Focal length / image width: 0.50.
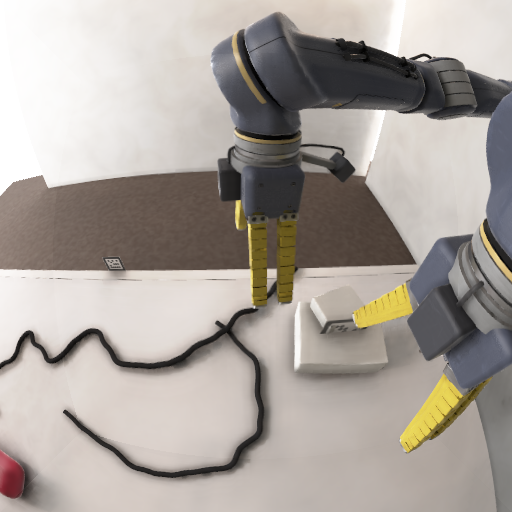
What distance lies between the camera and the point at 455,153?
1167 millimetres

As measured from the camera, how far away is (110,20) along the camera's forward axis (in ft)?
4.076

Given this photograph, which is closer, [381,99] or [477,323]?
[477,323]

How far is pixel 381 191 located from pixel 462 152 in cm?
104.6

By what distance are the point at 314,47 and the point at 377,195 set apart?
7.840 feet

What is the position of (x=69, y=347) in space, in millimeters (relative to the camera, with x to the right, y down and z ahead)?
(-399, 196, 428)

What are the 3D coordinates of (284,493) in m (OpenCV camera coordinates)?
(0.046, 0.381, 0.288)

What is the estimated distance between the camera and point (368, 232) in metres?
1.892

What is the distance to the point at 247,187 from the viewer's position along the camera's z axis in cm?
21.6

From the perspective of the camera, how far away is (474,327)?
0.099 meters

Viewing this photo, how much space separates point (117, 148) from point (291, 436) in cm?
266.9

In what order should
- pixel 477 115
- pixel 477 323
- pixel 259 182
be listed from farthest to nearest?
pixel 477 115 → pixel 259 182 → pixel 477 323

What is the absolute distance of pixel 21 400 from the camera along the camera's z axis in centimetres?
32.7

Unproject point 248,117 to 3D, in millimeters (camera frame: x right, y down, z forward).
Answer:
(-6, -110, 186)

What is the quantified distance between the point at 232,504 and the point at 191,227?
174.0cm

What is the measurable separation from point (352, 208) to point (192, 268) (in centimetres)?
142.6

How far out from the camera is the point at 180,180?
7.609ft

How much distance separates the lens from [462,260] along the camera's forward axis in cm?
11.5

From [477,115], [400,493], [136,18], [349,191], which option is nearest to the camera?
[400,493]

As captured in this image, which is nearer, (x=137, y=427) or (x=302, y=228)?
(x=137, y=427)

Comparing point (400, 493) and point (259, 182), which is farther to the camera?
point (400, 493)

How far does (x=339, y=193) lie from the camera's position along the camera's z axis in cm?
226.2

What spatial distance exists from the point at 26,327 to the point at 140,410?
0.388 m
